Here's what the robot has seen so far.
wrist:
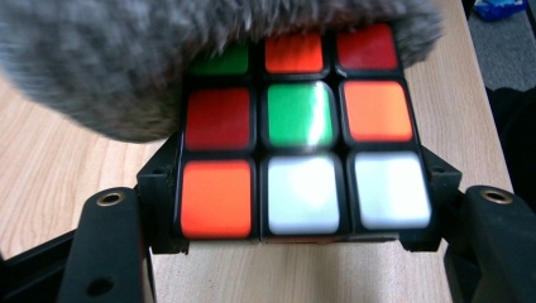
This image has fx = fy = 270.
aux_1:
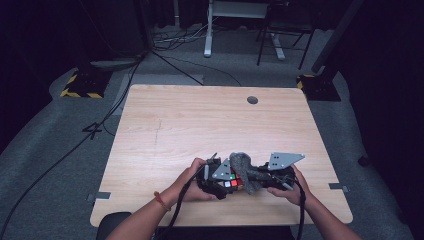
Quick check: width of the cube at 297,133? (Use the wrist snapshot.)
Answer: 0.7 in.
